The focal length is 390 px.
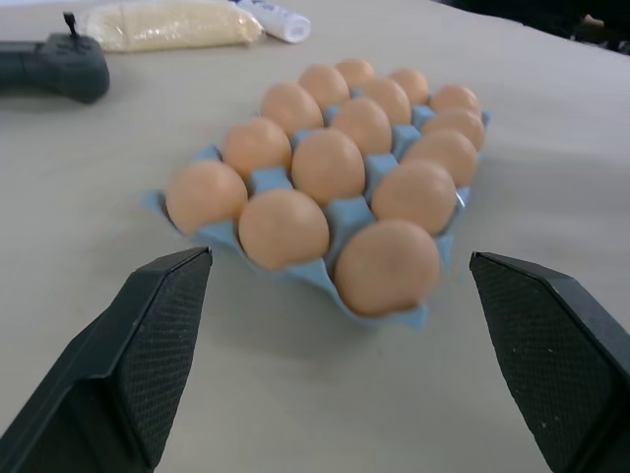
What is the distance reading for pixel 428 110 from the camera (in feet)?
0.940

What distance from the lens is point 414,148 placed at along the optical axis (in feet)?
0.743

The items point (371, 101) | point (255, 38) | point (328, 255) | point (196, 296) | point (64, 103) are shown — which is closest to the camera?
point (196, 296)

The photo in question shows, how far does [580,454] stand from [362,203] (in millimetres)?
140

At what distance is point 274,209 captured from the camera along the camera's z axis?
0.164m

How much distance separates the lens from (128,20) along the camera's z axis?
40.8 centimetres

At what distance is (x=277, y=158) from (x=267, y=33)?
1.159 feet

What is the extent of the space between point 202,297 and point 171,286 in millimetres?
23

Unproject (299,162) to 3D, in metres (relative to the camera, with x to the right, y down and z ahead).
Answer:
(-0.007, -0.039, 0.199)

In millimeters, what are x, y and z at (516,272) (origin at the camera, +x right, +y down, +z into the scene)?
(43, 8, 81)

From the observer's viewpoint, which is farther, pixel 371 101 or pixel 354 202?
pixel 371 101

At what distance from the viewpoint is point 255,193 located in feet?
0.624

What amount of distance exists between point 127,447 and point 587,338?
0.253ft

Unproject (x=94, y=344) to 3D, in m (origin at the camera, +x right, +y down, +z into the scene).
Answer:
(-0.034, 0.017, 0.060)

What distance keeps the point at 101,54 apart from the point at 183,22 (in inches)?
5.46

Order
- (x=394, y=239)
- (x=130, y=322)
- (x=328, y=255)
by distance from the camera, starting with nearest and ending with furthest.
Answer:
(x=130, y=322), (x=394, y=239), (x=328, y=255)

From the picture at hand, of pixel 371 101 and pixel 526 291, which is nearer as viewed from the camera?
pixel 526 291

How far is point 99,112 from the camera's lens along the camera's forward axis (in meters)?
0.313

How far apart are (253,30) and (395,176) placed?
1.159ft

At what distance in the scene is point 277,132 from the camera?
0.703 feet

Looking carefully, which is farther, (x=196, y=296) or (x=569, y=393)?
(x=196, y=296)

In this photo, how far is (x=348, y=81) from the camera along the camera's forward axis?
31.3 cm

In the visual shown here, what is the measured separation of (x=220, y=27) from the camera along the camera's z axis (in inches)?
17.20
